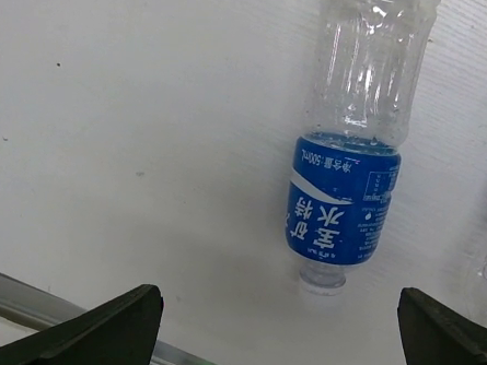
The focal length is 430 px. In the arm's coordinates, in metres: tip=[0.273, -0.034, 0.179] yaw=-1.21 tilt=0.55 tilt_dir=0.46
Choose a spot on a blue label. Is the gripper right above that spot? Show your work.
Blue label: at (340, 189)
Going straight down, the gripper lands at: (297, 212)
Error right in the picture ~ 0.025 m
Error up in the picture ~ 0.016 m
Picture right, in the arm's axes = (cos(yaw), sin(yaw)) = (cos(-1.21), sin(-1.21)) = (0.353, -0.936)
Picture up, in the arm's axes = (-sin(yaw), cos(yaw)) = (0.936, 0.353)
Move = error right * picture right + error up * picture up = 0.025 * (0.353, -0.936) + 0.016 * (0.936, 0.353) = (0.024, -0.018) m
Target = tip + move = (0.273, -0.034) + (0.024, -0.018) = (0.297, -0.052) m
Distance to move = sqrt(0.024**2 + (-0.018)**2) = 0.030 m
Lined up (within 0.02 m)? 0.030 >= 0.02, so no
